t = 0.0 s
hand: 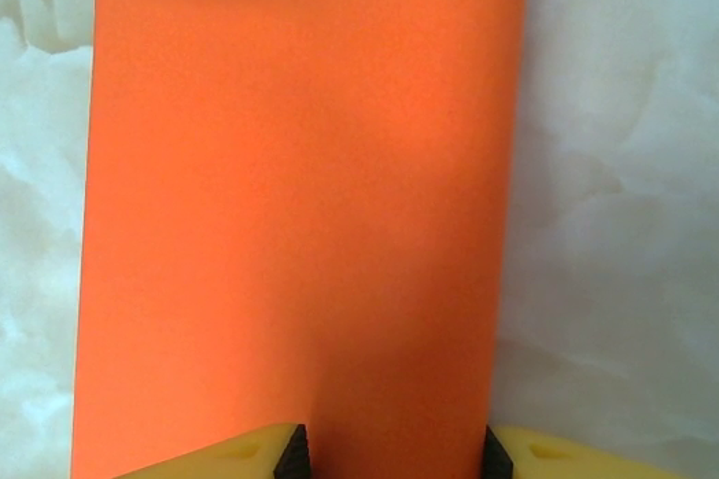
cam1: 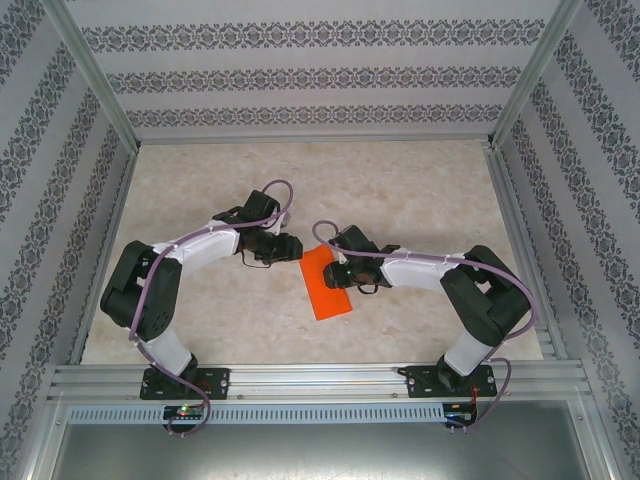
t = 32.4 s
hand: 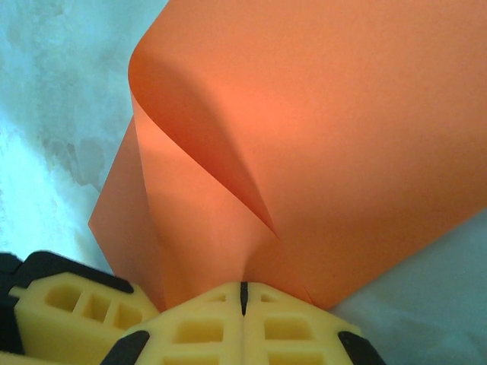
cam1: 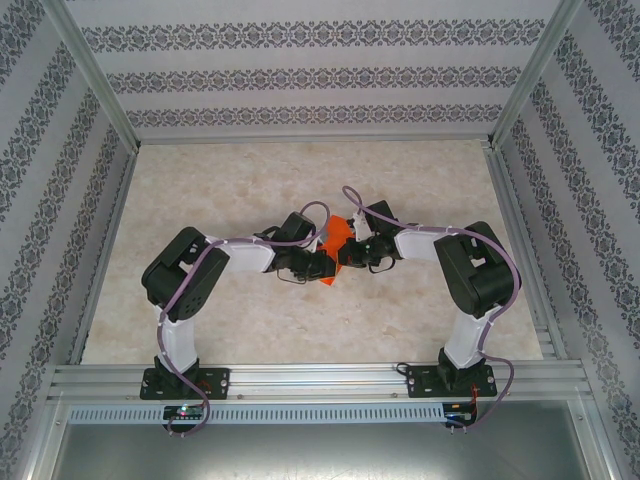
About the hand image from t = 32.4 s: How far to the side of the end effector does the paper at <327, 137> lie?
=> 0.8 inches right.
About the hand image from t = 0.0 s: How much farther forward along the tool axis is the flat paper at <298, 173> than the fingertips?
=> 1.0 inches.
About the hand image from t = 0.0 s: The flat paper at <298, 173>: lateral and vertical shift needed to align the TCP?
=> 0.7 inches left / 1.6 inches up.
